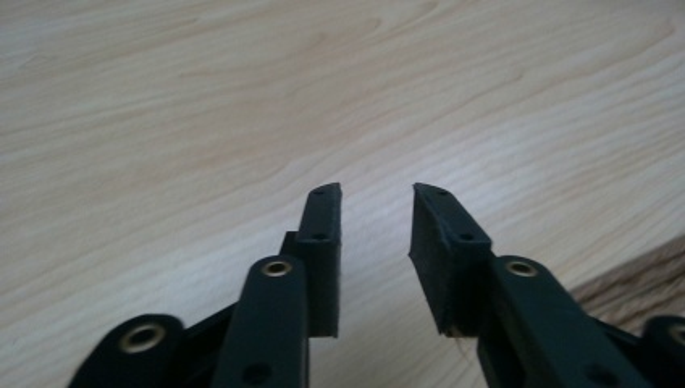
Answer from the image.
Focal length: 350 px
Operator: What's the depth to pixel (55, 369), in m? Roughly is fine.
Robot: 0.13 m.
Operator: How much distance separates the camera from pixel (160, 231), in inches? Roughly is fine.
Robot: 6 in.
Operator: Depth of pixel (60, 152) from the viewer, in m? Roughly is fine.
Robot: 0.18 m.
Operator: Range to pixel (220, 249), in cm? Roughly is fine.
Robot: 17 cm.
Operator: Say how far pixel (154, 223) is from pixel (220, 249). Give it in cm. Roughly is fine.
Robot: 3 cm.
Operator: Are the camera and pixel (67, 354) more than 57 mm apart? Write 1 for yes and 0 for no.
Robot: 1
